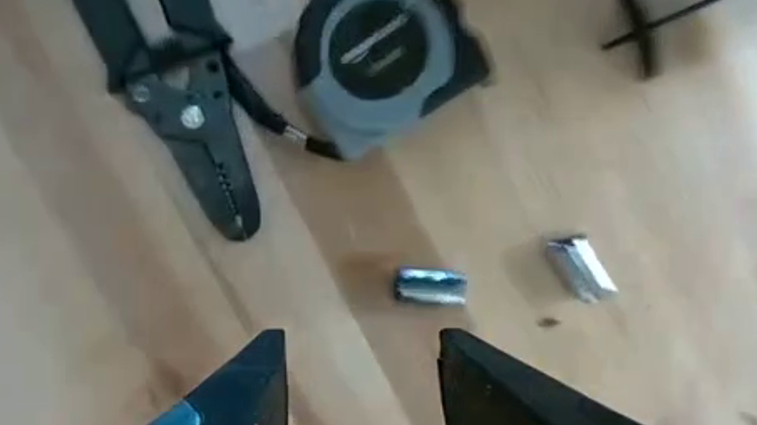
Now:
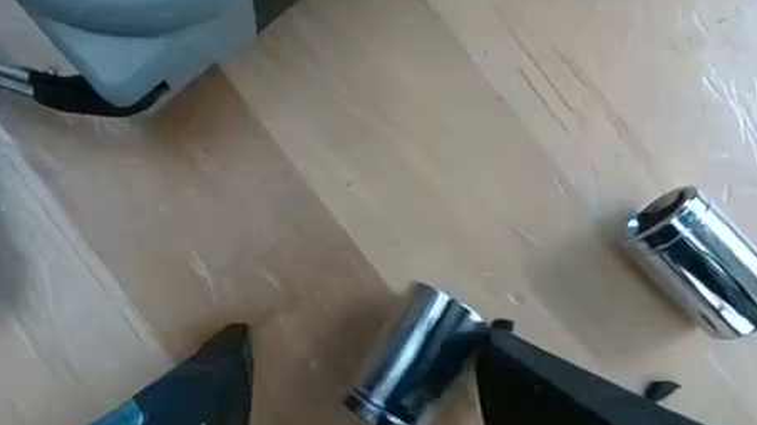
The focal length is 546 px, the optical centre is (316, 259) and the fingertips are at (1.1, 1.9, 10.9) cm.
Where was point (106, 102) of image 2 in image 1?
[339, 156]
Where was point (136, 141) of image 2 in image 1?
[334, 170]
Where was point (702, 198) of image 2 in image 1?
[584, 239]
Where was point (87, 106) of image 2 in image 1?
[323, 153]
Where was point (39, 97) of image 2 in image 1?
[306, 146]
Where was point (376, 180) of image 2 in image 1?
[445, 208]
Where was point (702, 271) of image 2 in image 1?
[578, 270]
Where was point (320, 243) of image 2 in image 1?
[413, 232]
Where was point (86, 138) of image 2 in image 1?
[309, 163]
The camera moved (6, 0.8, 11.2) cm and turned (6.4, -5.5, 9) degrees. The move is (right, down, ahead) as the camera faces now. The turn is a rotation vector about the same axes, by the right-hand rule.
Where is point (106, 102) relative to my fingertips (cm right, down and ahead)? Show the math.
Match in image 1: (339, 156)
Lens distortion: small
Corrected for the turn = (339, 156) rotated by (-6.4, 5.5, -9) degrees = (379, 211)
Shift in x = 379 − 106 = 273 px
Pixels from centre = 379 − 316 = 63 px
Depth = (focal length × move right − pixels from centre × move ahead) ÷ shift = (546 × 6 − 63 × 11.2) ÷ 273 = (3276 − 705.6) ÷ 273 = 2570.4 ÷ 273 = 9.4 cm
Right of the camera = (x − centre x) × depth ÷ focal length = (106 − 316) × 9.4 ÷ 546 = -3.6 cm
Down from the camera = (y − centre y) × depth ÷ focal length = (102 − 259) × 9.4 ÷ 546 = -2.7 cm
From the fingertips = (right, down, depth) − fingertips = (-3.6, -2.7, 9.4) − (1.1, 1.9, 10.9) = (-4.7, -4.6, -1.5) cm
If I closed now, would that point be between the fingertips? no
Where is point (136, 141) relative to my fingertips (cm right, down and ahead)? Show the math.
Match in image 1: (334, 170)
Lens distortion: small
Corrected for the turn = (334, 170) rotated by (-6.4, 5.5, -9) degrees = (377, 225)
Shift in x = 377 − 136 = 241 px
Pixels from centre = 377 − 316 = 61 px
Depth = (focal length × move right − pixels from centre × move ahead) ÷ shift = (546 × 6 − 61 × 11.2) ÷ 241 = (3276 − 683.2) ÷ 241 = 2592.8 ÷ 241 = 10.8 cm
Right of the camera = (x − centre x) × depth ÷ focal length = (136 − 316) × 10.8 ÷ 546 = -3.6 cm
Down from the camera = (y − centre y) × depth ÷ focal length = (141 − 259) × 10.8 ÷ 546 = -2.3 cm
From the fingertips = (right, down, depth) − fingertips = (-3.6, -2.3, 10.8) − (1.1, 1.9, 10.9) = (-4.7, -4.2, -0.1) cm
If I closed now, would that point be between the fingertips? no
